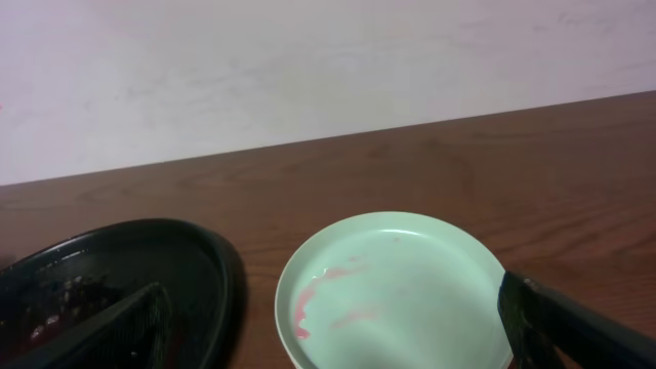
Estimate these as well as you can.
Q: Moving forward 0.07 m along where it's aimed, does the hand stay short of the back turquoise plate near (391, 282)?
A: Yes
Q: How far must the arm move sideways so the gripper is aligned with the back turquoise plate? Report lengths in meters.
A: Best guess: 0.056 m to the right.
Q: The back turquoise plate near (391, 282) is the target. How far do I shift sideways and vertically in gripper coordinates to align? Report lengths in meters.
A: The gripper should go 0.056 m to the right and 0.128 m down.
